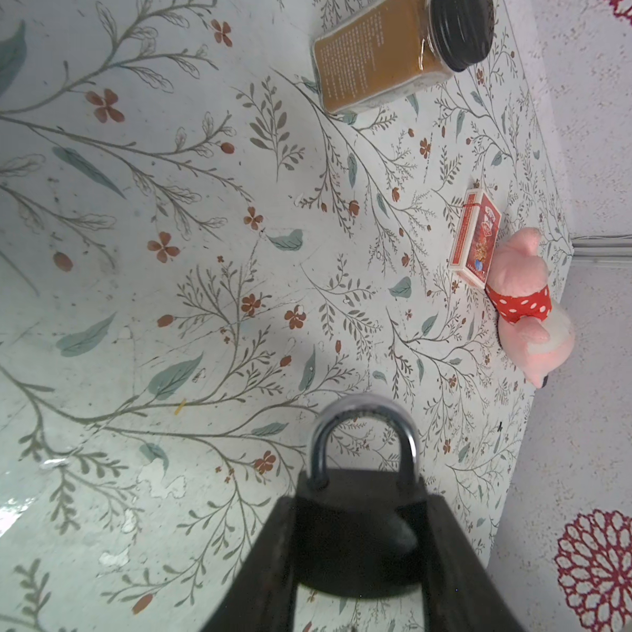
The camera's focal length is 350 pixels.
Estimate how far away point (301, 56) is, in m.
0.231
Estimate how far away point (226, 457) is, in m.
0.225
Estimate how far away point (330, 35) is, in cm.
21.9
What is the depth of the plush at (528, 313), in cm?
43.7
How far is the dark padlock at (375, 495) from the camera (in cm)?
8.3
